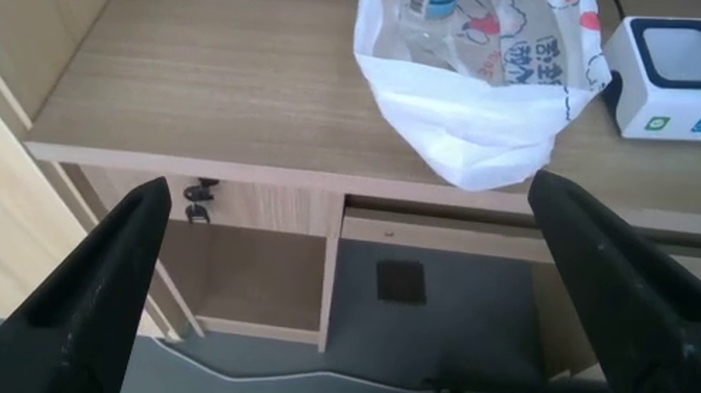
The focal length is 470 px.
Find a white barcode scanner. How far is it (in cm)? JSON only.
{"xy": [676, 96], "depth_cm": 42.2}
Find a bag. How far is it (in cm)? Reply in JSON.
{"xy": [481, 116], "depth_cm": 38.6}
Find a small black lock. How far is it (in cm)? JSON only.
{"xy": [196, 213], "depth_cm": 50.5}
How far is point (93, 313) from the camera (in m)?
0.087
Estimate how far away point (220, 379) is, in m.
1.017
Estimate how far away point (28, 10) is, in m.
0.438
